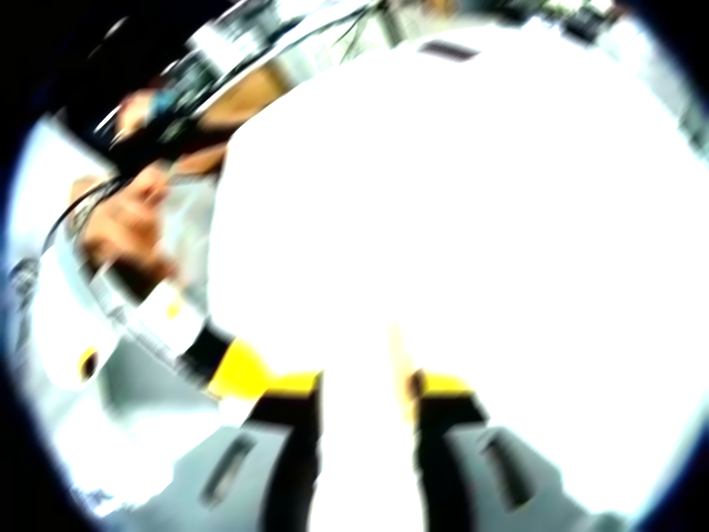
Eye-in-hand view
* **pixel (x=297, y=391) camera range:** 8 centimeters
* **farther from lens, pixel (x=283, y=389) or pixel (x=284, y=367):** pixel (x=284, y=367)
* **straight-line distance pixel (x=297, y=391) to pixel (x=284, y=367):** 15 centimeters
